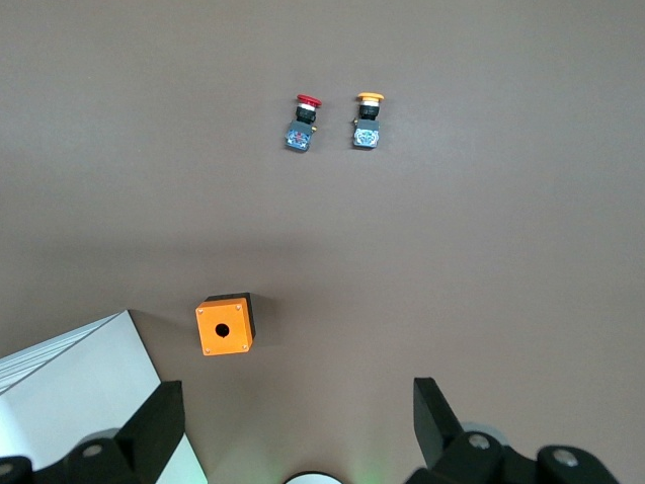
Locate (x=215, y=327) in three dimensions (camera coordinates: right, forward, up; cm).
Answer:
(-16.3, 59.6, -13.0)

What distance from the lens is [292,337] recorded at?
2.171ft

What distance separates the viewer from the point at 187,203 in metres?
0.628

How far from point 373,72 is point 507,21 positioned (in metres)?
0.210

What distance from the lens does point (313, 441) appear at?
69.4 cm

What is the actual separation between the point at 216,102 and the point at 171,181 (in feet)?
0.468

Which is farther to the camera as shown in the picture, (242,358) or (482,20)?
(242,358)

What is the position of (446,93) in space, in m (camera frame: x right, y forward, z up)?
(0.188, 0.593, 0.226)

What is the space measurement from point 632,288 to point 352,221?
474 millimetres

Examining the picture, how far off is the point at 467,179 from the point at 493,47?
0.198 meters

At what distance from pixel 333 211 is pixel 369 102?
17.1 cm

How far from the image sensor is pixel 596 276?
63.4 cm

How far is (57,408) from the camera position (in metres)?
0.440

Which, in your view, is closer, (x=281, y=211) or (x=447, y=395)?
(x=281, y=211)

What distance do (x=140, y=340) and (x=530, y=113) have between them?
2.384 feet

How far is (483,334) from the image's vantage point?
2.145ft

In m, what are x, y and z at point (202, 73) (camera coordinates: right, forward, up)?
(-0.184, 0.596, 0.257)

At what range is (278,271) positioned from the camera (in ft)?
2.112

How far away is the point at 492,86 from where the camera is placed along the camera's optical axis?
0.589m

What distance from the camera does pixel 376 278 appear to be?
2.108 ft

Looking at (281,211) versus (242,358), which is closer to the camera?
(281,211)
